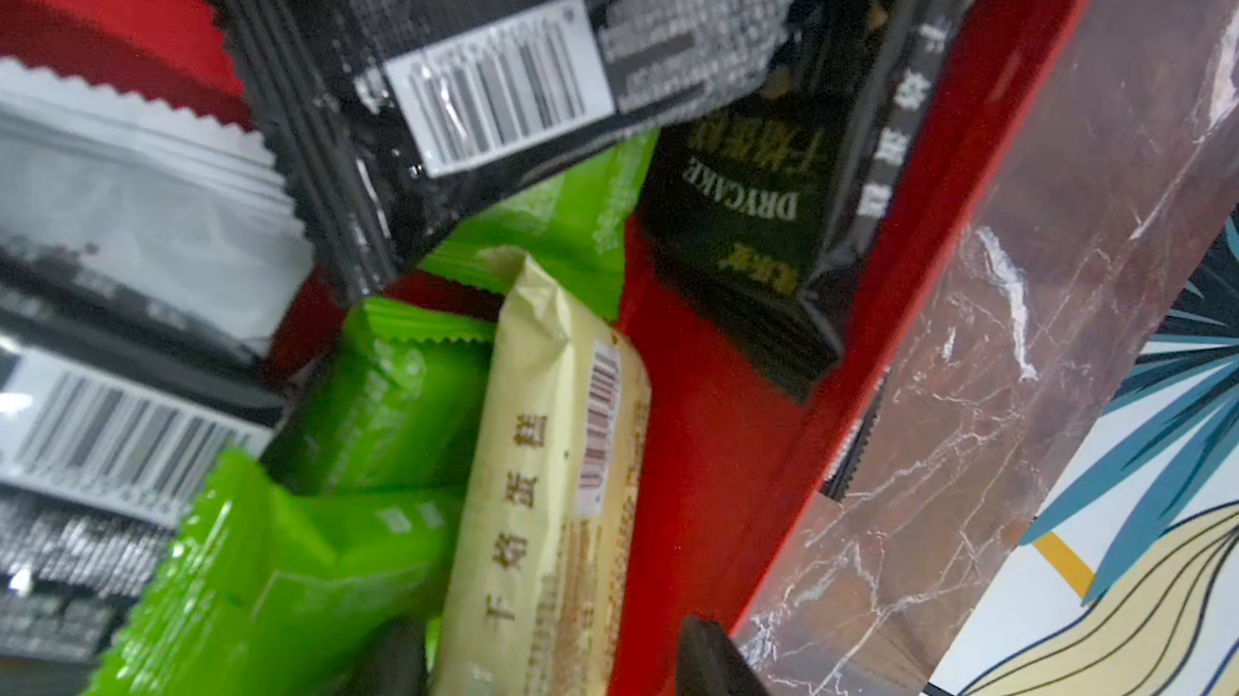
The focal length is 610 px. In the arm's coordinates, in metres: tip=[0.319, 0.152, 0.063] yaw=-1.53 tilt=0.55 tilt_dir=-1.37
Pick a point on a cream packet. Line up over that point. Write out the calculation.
Cream packet: at (544, 521)
Spot straight below the gripper: (553, 650)
Gap right in the picture: about 0.000 m
Gap up in the picture: about 0.022 m
Picture right, in the arm's axes = (cos(yaw), sin(yaw)) = (cos(-1.53), sin(-1.53)) = (0.041, -0.999)
Picture up, in the arm's axes = (-sin(yaw), cos(yaw)) = (0.999, 0.041)
Move = gap right * picture right + gap up * picture up = 0.000 * (0.041, -0.999) + 0.022 * (0.999, 0.041) = (0.022, 0.001) m
Goal = tip + move = (0.319, 0.152) + (0.022, 0.001) = (0.341, 0.153) m
Distance to move = sqrt(0.022^2 + 0.001^2) = 0.022 m
Already lined up (within 0.02 m)? 0.022 >= 0.02, so no
